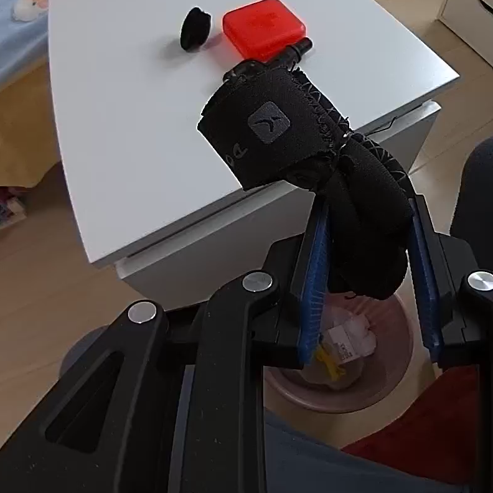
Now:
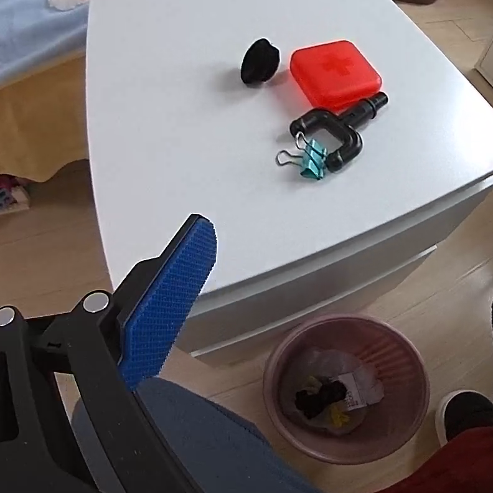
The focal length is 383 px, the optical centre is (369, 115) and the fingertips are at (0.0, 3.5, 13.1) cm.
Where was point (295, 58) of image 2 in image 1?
[226, 20]
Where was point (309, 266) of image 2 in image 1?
[258, 203]
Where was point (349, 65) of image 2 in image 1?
[274, 18]
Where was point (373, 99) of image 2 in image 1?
[297, 45]
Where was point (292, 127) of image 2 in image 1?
[224, 79]
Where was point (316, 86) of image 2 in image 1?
[245, 41]
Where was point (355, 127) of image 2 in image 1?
[281, 71]
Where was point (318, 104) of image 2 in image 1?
[247, 56]
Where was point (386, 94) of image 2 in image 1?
[310, 39]
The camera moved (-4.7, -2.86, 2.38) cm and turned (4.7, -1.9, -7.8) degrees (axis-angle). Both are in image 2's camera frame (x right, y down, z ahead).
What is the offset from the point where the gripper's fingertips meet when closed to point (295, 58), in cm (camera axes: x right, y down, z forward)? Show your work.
In image 1: (226, 20)
Lens distortion: too large to triangulate
Depth ≈ 30.8 cm
Right of the camera ≈ -6.1 cm
Down from the camera ≈ -4.7 cm
Offset = (right, down, depth) - fingertips = (-6.1, -4.7, 30.8) - (0.0, 3.5, 13.1) = (-6.1, -8.2, 17.7) cm
Between the fingers? no
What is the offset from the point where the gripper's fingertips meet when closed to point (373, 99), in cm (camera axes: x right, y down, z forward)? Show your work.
In image 1: (297, 45)
Lens distortion: small
With the camera's turn undone = (297, 45) rotated by (-4.7, 1.9, 7.8) degrees = (319, 69)
Parallax in x = 319 - 373 = -54 px
Pixels from centre = 319 - 369 = -50 px
Depth = (focal length × move right - pixels from centre × move ahead) / parallax = (383 × (-4.7) - (-50) × 2.38) / (-54) = (-1800.1 - (-119)) / (-54) = -1681.1 / (-54) = 31.1 cm
Right of the camera = (x - centre x) × depth / focal length = (373 - 369) × 31.1 / 383 = 0.3 cm
Down from the camera = (y - centre y) × depth / focal length = (99 - 115) × 31.1 / 383 = -1.3 cm
Offset = (right, down, depth) - fingertips = (0.3, -1.3, 31.1) - (0.0, 3.5, 13.1) = (0.3, -4.8, 18.0) cm
Between the fingers? no
